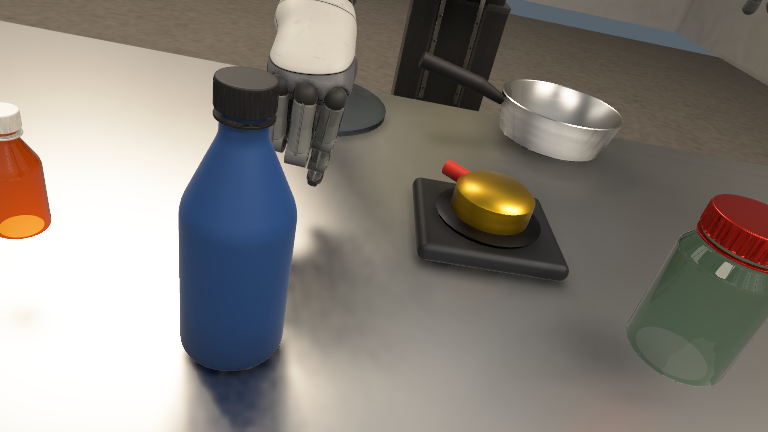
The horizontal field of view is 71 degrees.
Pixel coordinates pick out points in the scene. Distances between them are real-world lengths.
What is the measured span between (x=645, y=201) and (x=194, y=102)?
0.565 m

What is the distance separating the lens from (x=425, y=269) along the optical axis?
468 mm

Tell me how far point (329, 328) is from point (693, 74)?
19.889 feet

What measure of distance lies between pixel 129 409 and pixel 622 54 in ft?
19.935

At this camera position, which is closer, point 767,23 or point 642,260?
point 642,260

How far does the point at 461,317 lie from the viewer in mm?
425

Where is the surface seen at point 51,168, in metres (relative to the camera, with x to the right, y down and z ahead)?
(-0.298, -0.043, 0.486)

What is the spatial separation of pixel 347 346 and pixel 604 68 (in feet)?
16.790

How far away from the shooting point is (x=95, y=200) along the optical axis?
46.0 centimetres

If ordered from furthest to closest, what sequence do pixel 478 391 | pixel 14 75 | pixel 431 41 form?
pixel 431 41 → pixel 14 75 → pixel 478 391

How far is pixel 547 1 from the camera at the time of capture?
7210 millimetres

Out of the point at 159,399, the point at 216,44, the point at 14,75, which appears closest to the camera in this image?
the point at 159,399

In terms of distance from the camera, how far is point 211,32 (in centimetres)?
359.1

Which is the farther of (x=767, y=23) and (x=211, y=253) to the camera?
(x=767, y=23)

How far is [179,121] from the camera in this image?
60.9 centimetres

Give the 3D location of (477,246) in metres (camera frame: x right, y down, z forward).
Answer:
(0.083, 0.027, 0.481)

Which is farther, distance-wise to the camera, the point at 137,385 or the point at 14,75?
the point at 14,75

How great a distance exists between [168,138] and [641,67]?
18.083 feet

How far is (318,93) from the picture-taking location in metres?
0.415

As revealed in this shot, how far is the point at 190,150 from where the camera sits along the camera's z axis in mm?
560

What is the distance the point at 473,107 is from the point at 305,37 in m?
1.054

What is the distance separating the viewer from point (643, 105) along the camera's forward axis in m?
4.114

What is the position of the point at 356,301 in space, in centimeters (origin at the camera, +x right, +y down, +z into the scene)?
(-2.1, 6.6, 41.7)
